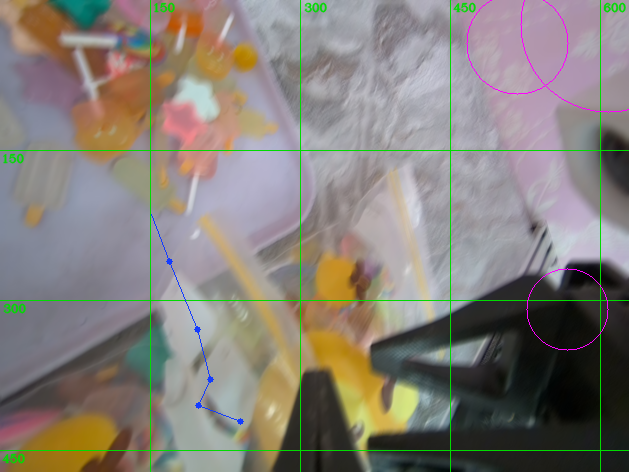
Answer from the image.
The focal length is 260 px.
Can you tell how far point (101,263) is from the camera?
12.3 centimeters
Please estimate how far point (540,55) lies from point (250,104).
48.7 centimeters
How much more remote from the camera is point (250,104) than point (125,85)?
5.2 centimeters
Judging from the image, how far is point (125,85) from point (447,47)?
40.2 centimeters
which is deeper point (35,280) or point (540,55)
point (540,55)
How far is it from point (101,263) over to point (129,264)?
1.1 centimeters
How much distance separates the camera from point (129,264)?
12.9 centimeters
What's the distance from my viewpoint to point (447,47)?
35.9 centimeters
